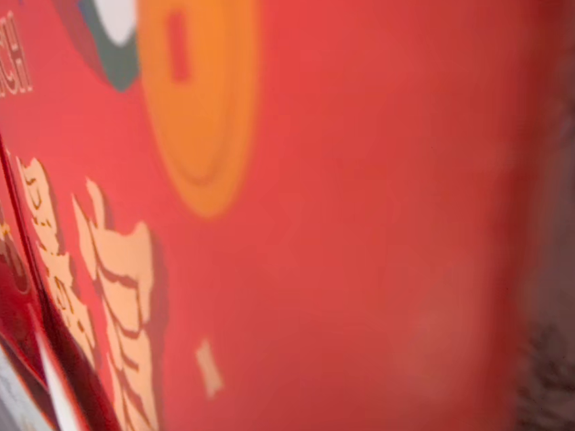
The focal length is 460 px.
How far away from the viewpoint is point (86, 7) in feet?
0.261

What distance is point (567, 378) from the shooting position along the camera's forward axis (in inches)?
2.22

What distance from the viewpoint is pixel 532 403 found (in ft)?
0.194

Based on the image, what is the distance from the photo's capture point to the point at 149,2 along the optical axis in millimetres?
66

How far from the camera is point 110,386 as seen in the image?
129mm

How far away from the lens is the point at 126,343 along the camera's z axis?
11.0 cm

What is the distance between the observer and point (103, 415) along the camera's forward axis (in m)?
0.143

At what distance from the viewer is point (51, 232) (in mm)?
140
